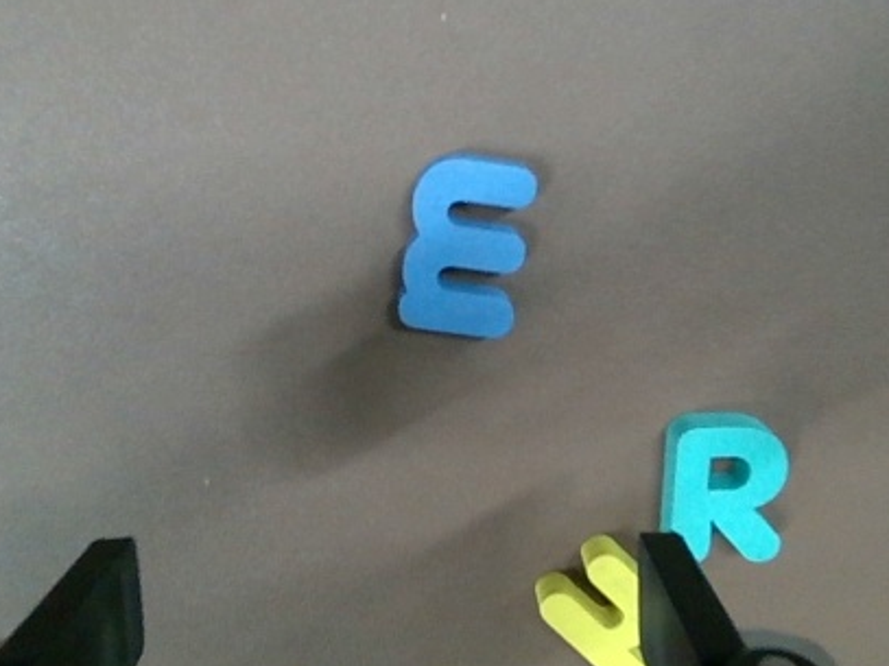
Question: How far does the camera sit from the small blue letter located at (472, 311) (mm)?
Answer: 176

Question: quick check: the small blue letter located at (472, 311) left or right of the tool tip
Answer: right

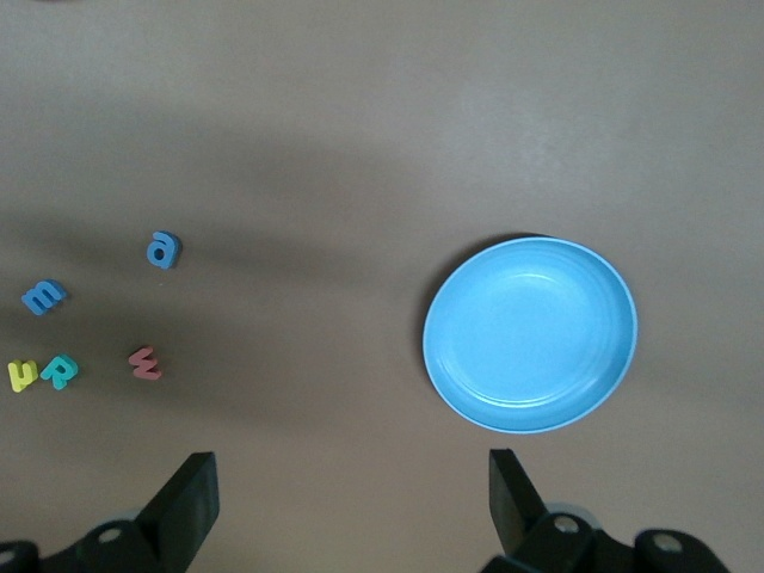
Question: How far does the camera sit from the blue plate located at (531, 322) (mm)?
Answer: 446

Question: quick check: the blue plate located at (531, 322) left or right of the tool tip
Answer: right

